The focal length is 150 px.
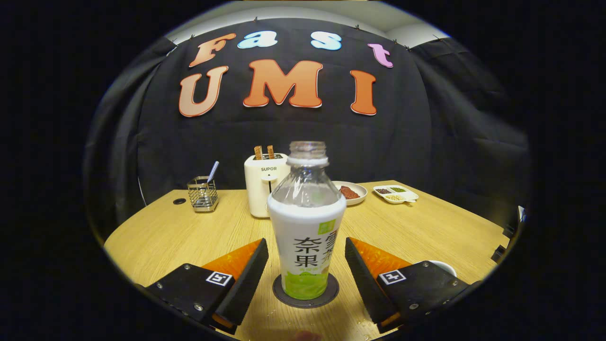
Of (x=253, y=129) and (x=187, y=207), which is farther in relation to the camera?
(x=253, y=129)

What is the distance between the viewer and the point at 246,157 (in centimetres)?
60.3

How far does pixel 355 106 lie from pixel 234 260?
2.520 ft

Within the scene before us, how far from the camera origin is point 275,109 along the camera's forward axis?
572 millimetres

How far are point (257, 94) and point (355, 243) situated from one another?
26.19 inches

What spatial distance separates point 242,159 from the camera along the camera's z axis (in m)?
0.603

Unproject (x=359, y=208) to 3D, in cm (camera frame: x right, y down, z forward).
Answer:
(14.9, 10.4, 41.8)

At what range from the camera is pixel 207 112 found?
0.515 metres

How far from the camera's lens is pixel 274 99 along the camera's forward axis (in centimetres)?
55.5

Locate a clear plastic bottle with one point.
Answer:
(307, 222)

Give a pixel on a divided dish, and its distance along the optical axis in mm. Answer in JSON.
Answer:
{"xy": [396, 194], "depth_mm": 493}

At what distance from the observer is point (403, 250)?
0.225 metres

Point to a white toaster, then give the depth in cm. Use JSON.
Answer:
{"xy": [262, 187], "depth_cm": 32.2}

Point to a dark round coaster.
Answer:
(306, 303)

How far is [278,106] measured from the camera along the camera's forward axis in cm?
56.9

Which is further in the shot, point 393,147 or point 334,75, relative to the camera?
point 393,147

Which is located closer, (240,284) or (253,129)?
(240,284)

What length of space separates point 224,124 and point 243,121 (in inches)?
3.38

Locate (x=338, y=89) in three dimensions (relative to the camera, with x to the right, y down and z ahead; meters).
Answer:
(0.143, -0.460, 0.603)

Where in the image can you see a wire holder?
[202, 193]

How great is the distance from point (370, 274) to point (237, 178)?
645mm

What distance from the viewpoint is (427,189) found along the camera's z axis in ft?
2.935
